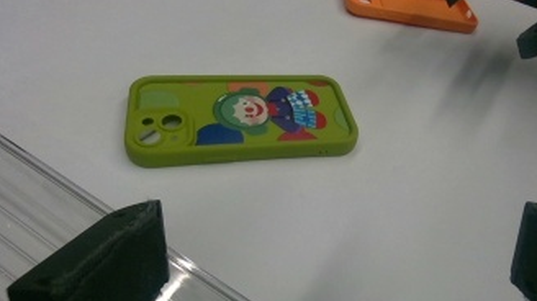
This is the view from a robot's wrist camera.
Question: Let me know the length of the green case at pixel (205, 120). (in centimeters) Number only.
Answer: 14.9

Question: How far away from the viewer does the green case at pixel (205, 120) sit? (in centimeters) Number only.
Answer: 23.2

